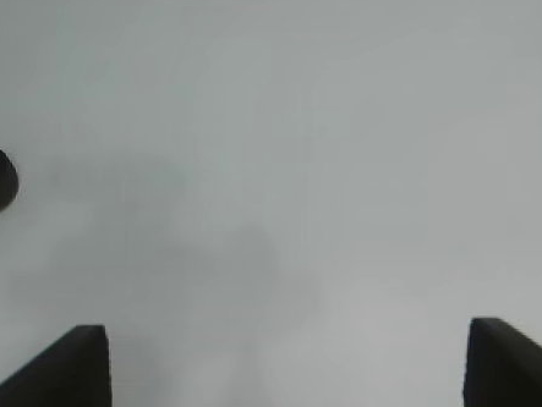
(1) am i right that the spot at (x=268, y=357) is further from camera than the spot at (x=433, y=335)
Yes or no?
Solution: yes
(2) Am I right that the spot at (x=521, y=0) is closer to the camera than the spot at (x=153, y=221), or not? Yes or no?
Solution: no
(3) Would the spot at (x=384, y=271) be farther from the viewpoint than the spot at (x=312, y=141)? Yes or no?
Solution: no
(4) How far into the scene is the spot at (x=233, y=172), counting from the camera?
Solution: About 430 millimetres from the camera.
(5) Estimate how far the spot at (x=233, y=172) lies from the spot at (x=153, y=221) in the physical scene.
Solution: Approximately 65 millimetres.
